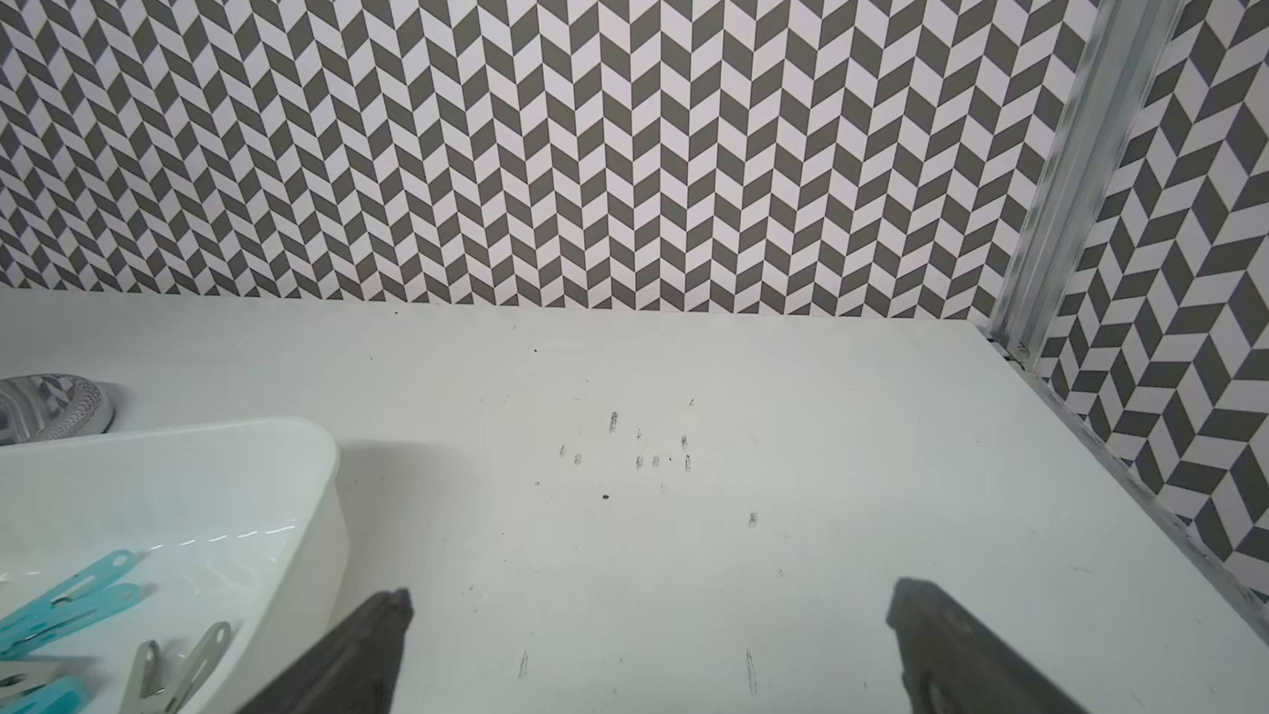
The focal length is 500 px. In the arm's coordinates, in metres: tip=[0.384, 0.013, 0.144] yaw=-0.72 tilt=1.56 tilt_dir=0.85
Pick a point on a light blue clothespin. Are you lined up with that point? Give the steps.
Light blue clothespin: pixel (77, 603)
Where the gripper would land, going straight down: below the image
Gap right in the image ≈ -0.268 m
Gap up in the image ≈ 0.093 m
Image right, in the arm's axes = (cos(yaw), sin(yaw)) = (cos(-0.72), sin(-0.72)) = (0.752, -0.659)
Image up, in the arm's axes = (-sin(yaw), cos(yaw)) = (0.659, 0.752)
Move = gap right × image right + gap up × image up = -0.268 × (0.752, -0.659) + 0.093 × (0.659, 0.752) = (-0.140, 0.247) m
Target = tip + move = (0.384, 0.013) + (-0.140, 0.247) = (0.244, 0.260) m
Distance to move = √((-0.140)² + 0.247²) = 0.284 m
Lined up (within 0.02 m)? 0.284 ≥ 0.02, so no
